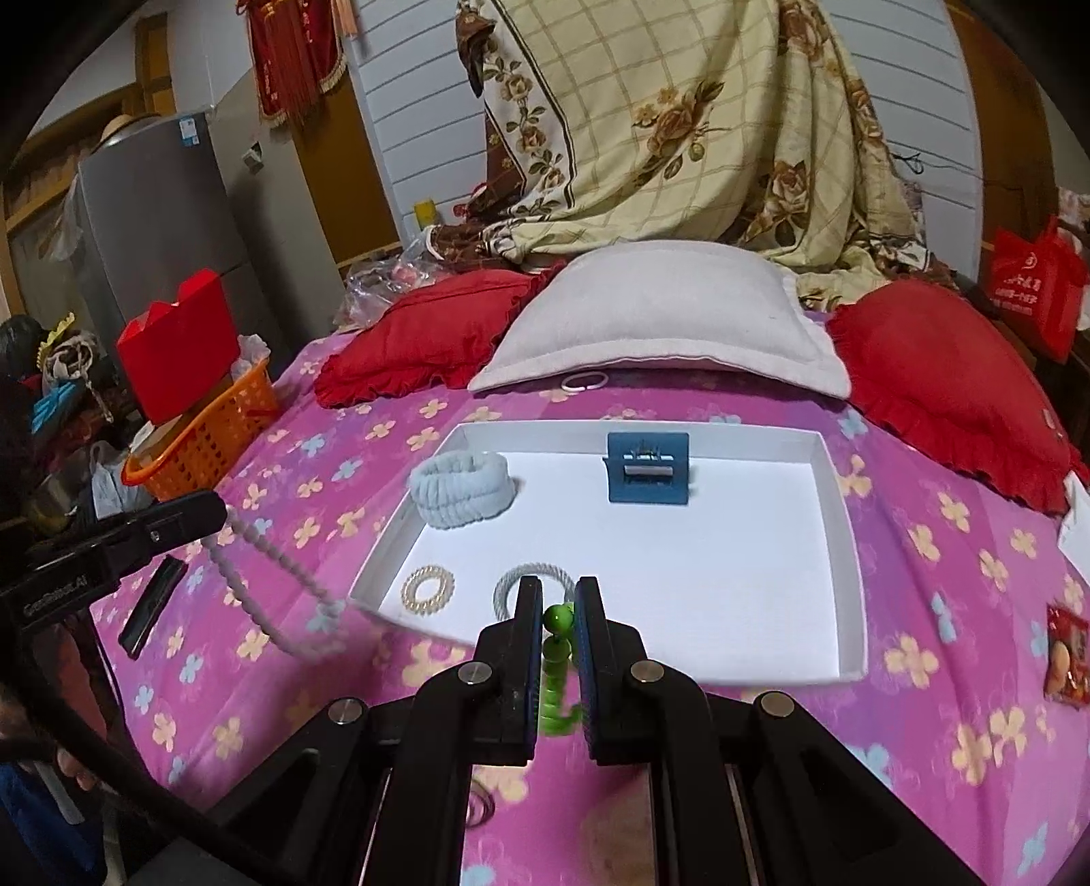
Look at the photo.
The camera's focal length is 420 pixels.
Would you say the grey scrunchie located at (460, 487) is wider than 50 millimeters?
yes
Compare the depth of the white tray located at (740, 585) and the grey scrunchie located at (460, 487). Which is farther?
the grey scrunchie
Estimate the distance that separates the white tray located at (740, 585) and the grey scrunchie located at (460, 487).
about 22.4 centimeters
